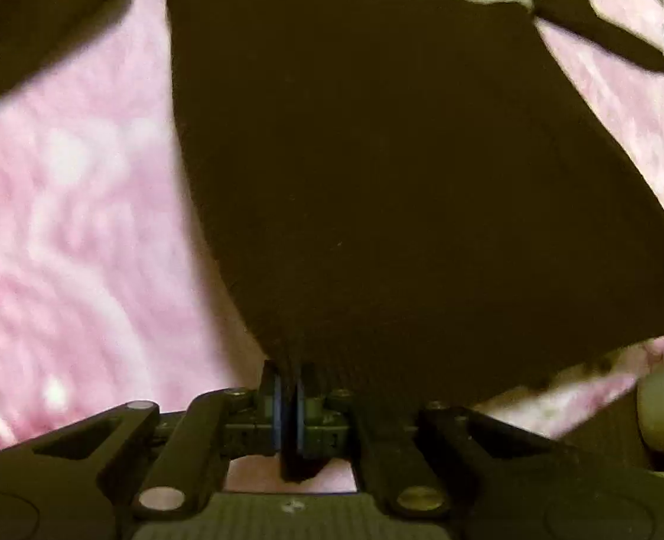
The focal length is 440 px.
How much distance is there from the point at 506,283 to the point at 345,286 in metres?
0.10

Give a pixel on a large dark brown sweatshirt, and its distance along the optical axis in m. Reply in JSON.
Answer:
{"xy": [393, 175], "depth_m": 0.264}

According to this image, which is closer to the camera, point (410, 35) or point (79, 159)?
point (79, 159)

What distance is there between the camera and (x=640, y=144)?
1.505ft

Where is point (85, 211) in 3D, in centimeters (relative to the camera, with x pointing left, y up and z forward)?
(13.8, 3.4, 22.2)

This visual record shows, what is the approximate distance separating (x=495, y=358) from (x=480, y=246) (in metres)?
0.07

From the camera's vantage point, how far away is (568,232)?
0.920ft

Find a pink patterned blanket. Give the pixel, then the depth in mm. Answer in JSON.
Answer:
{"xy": [9, 258], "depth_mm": 203}

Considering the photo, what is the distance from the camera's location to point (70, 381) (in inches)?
7.93

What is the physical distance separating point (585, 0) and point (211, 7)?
54.0cm

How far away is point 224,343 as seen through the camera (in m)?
0.23

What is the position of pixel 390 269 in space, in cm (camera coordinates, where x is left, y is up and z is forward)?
(-3.1, 0.0, 23.4)

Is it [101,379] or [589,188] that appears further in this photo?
[589,188]

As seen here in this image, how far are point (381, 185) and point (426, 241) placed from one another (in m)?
0.04

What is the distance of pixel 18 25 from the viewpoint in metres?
0.23

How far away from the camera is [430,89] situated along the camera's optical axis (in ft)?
1.01

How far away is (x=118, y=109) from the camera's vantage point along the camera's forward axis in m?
0.24

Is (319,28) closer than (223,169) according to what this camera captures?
No

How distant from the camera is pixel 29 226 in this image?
21.0 cm
